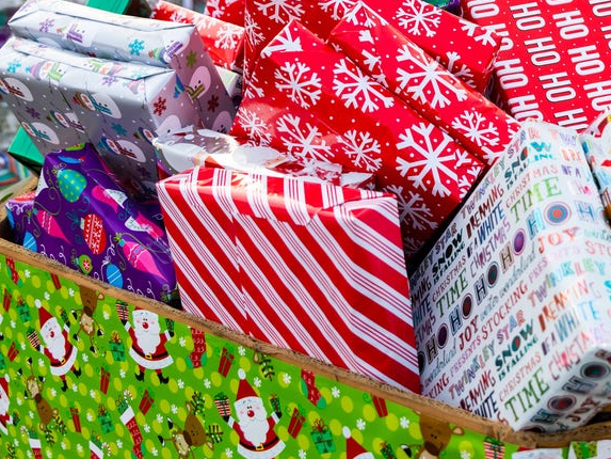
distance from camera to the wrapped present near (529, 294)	5.5 feet.
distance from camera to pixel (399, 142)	6.2 feet.
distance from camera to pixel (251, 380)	5.9 feet.
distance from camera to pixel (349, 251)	5.7 feet.
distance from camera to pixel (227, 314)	6.1 feet.
